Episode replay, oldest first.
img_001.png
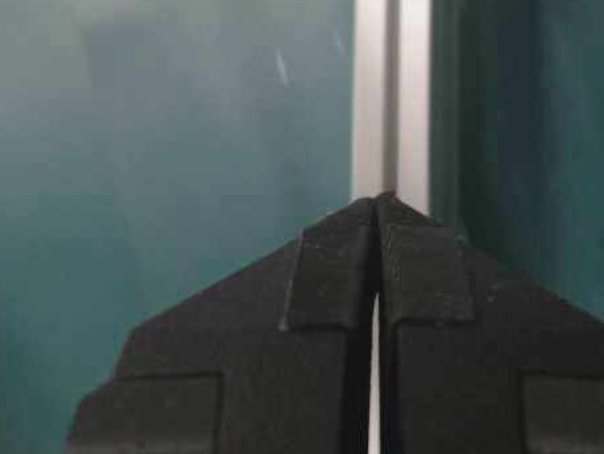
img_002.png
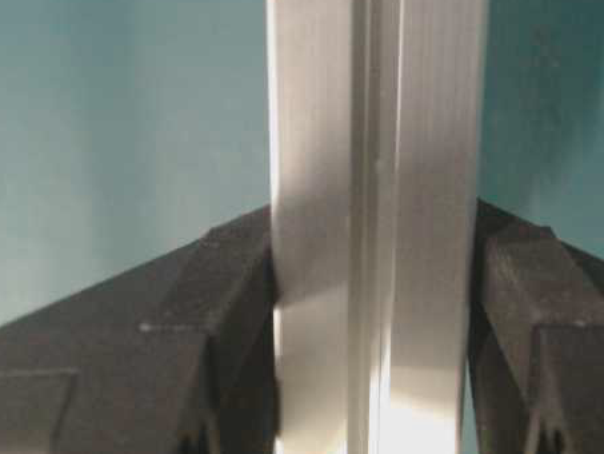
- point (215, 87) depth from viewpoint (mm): 243
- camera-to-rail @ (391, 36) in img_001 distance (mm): 320
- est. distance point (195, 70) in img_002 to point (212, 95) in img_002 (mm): 8
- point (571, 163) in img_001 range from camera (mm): 343
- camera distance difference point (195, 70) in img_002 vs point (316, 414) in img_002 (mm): 110
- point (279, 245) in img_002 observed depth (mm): 123
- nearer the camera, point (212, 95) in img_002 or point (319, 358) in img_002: point (319, 358) in img_002
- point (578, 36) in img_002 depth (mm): 225
